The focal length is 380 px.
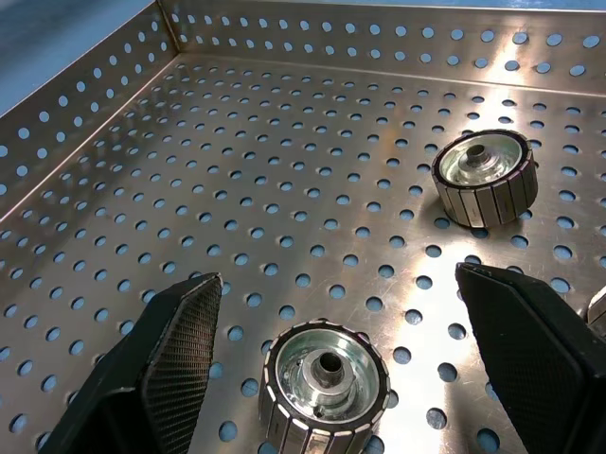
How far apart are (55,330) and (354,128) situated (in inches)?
7.33

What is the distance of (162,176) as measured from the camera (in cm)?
22.2

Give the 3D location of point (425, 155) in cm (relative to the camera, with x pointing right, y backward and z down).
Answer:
(6.5, -19.7, -3.9)

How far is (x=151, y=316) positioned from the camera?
0.075 meters

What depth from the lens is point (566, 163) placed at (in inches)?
6.98

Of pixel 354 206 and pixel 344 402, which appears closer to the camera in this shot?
pixel 344 402

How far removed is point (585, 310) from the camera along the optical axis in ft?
0.446

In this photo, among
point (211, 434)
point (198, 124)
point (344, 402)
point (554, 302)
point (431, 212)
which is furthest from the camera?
point (198, 124)

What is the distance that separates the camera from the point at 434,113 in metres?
0.214

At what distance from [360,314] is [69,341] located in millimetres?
129

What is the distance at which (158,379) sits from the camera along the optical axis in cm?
6.5

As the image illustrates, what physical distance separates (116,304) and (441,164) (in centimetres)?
16.4

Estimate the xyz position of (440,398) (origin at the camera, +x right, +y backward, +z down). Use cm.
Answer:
(4.8, -12.8, 5.8)

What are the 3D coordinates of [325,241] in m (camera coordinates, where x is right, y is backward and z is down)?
(0.011, -0.175, 0.005)

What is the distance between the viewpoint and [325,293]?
160mm

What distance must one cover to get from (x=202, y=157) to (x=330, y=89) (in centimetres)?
9.5

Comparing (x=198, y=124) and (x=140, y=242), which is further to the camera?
(x=198, y=124)

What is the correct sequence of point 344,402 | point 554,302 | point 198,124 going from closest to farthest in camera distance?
point 554,302 < point 344,402 < point 198,124

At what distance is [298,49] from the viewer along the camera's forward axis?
10.48 inches

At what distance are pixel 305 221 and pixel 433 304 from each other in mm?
70

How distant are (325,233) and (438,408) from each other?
0.283 feet

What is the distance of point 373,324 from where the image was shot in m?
0.148
